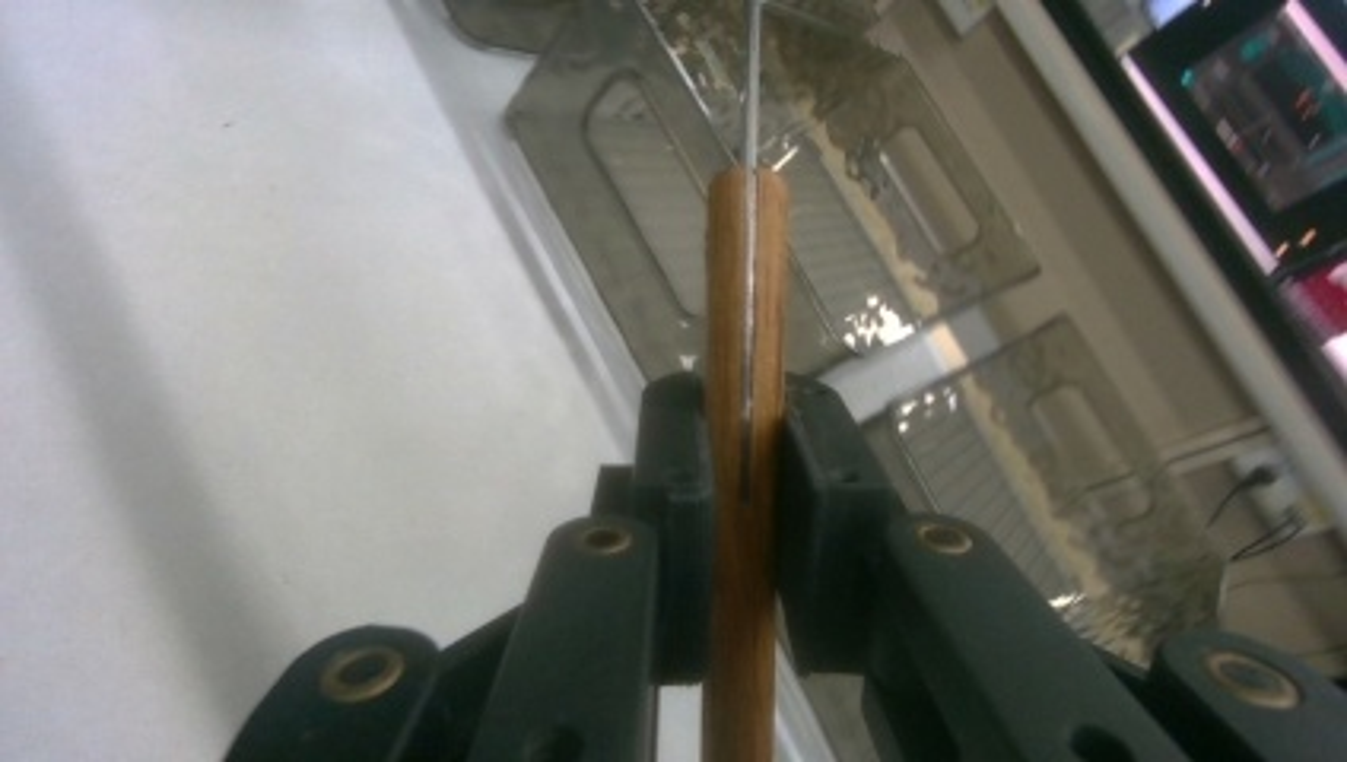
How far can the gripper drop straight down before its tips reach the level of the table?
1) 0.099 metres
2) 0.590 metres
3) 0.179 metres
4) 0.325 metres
1
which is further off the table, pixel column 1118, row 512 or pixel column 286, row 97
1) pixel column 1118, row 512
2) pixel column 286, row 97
1
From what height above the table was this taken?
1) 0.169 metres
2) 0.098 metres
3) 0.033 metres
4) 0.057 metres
1
